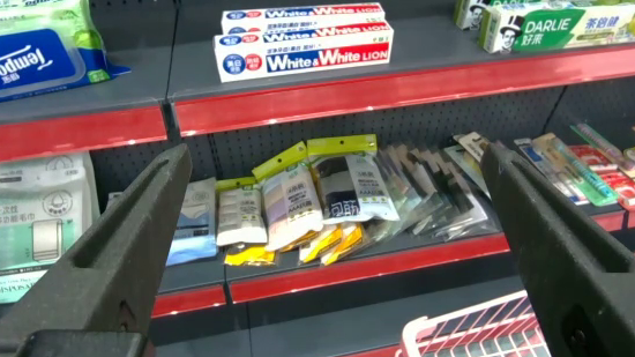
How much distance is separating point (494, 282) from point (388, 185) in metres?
0.540

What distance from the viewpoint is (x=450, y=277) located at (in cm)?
106.5

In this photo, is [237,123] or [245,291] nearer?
[237,123]

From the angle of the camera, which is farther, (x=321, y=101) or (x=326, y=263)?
(x=326, y=263)

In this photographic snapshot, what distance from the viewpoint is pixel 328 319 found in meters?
1.031

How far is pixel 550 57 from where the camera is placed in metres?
0.482

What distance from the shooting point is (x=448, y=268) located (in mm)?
1045

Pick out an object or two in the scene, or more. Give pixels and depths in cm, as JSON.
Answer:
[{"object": "cart", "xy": [492, 333], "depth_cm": 100.7}]

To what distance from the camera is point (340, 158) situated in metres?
0.791

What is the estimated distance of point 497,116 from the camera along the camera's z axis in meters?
0.950

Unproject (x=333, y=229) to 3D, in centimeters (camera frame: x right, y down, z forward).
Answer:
(2.7, 9.3, 70.8)

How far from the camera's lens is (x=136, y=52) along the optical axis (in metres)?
0.501

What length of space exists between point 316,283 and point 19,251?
54.7 centimetres

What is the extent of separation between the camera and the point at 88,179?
0.725 meters

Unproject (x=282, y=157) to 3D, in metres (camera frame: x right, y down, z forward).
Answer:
(-0.079, -0.046, 0.838)

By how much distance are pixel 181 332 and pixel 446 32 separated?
910 millimetres

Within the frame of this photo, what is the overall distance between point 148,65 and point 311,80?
0.214 m
